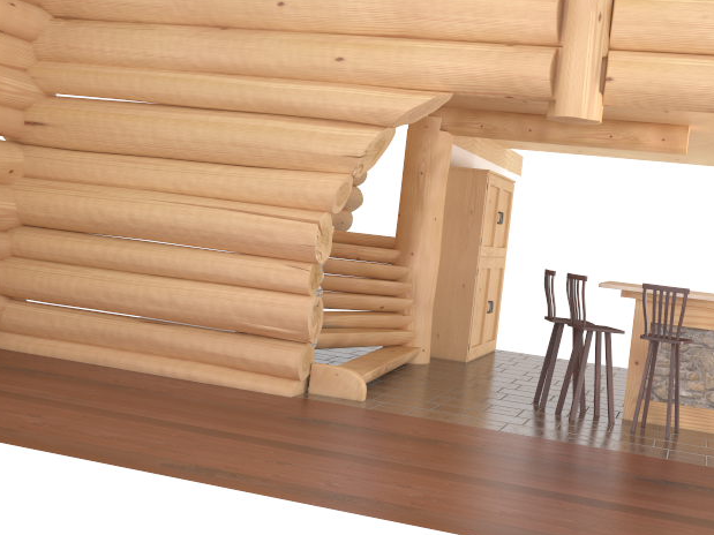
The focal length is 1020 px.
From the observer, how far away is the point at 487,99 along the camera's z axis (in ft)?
35.7

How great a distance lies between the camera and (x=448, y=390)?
10261 mm

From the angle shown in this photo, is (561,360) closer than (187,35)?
No

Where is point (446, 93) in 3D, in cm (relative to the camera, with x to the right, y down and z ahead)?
(76, -147, 859)

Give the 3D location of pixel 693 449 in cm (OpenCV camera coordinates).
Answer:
(282, 152, 851)

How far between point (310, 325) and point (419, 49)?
8.36 feet

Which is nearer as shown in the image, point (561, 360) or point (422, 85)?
point (422, 85)

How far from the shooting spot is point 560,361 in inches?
547

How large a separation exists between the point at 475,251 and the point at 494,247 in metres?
0.84

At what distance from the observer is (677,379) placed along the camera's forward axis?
30.0 feet

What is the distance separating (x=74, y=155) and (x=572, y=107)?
4.74 m

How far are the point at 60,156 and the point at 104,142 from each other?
1.63 feet

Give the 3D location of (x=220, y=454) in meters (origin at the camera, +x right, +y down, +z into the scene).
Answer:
(-0.86, 1.19, 6.57)

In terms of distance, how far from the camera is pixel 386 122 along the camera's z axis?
28.7 ft

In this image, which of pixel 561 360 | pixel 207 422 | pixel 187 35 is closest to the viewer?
pixel 207 422

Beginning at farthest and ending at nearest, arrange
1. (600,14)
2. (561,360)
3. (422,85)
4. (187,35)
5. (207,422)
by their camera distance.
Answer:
(561,360) > (187,35) > (422,85) > (600,14) > (207,422)

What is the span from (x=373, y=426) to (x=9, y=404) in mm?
2682

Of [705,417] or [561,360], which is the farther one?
[561,360]

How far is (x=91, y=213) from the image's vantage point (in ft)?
31.1

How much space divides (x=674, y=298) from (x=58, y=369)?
17.7 feet

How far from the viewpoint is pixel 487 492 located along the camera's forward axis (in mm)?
6316

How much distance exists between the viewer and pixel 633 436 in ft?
28.9

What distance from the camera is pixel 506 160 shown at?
16.7 meters
